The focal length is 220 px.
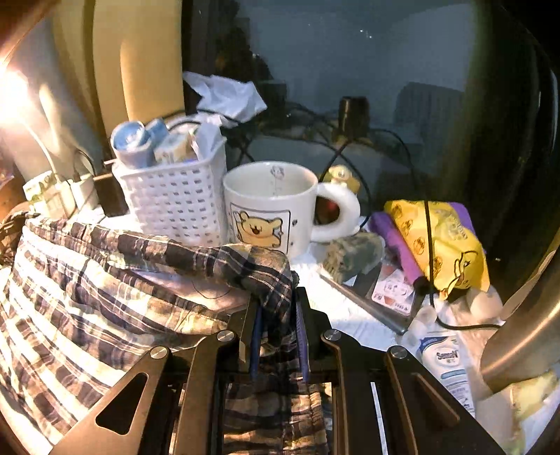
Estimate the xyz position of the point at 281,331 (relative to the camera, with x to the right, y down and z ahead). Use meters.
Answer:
(0.002, 0.047, 0.103)

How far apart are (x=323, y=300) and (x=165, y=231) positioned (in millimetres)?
161

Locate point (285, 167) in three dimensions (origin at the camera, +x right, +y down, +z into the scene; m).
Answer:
(0.009, -0.082, 0.236)

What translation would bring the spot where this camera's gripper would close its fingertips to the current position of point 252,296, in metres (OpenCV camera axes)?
(-0.014, -0.008, -0.023)

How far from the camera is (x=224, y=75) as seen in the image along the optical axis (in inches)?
7.85

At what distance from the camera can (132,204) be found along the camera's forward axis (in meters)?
0.165

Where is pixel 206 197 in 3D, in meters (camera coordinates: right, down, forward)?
(-0.059, -0.035, 0.172)

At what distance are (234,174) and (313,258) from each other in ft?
0.397

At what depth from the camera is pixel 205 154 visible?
6.16 inches

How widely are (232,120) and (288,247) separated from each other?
0.514ft

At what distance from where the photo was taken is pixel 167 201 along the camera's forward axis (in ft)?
0.550

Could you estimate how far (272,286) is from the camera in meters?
0.108

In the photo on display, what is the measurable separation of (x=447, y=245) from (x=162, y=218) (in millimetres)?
266

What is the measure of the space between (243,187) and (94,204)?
25.8 cm

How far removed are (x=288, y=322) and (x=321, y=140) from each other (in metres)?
0.240

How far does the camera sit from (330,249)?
0.182 metres

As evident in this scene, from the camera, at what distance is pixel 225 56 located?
7.22 inches

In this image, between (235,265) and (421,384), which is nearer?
(421,384)

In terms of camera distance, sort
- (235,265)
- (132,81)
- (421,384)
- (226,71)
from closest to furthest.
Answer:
(421,384) → (235,265) → (132,81) → (226,71)

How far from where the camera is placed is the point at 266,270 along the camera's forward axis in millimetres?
114

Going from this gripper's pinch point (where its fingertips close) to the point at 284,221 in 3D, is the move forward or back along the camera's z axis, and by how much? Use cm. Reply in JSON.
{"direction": "forward", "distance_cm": 5.9}

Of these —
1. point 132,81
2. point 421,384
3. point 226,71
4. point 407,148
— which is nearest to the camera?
point 421,384

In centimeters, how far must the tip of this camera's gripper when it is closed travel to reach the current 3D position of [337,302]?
7.7

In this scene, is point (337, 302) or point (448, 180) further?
point (448, 180)

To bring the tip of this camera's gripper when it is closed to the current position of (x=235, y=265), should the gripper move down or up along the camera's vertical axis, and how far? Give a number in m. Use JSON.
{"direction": "up", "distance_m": 0.023}

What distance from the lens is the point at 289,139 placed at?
0.260 m

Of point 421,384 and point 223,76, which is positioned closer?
point 421,384
